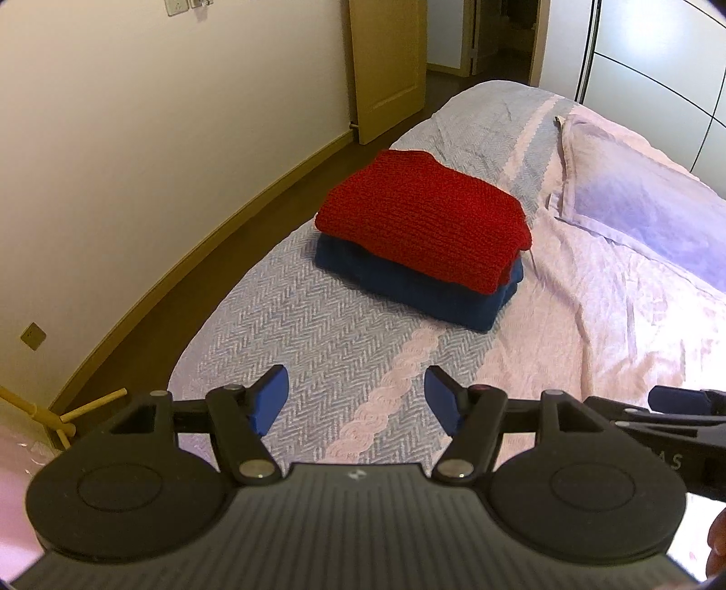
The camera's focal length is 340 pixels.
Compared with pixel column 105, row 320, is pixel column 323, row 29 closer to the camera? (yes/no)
no
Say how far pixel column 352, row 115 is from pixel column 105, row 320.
approximately 1.68 m
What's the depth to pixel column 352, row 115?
approximately 1.80 m
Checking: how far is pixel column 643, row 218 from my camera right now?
approximately 0.53 m
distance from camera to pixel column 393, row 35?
approximately 1.56 m
